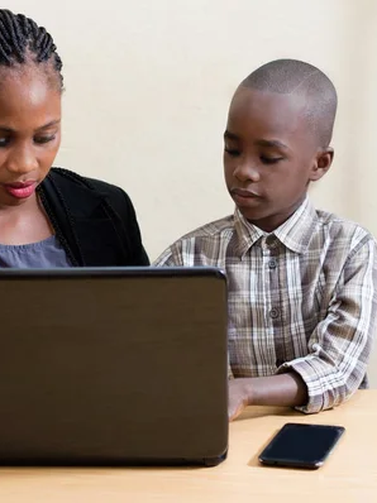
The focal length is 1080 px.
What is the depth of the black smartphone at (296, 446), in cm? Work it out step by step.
Edges: (260, 463), (344, 428)
Actual size parallel to the image plane ≈ 10.5 cm
Apparent size = √((344 - 260)² + (463 - 428)²) = 91 px
Distance = focal length · actual size / apparent size = 1080 · 10.5 / 91 = 124.6 cm
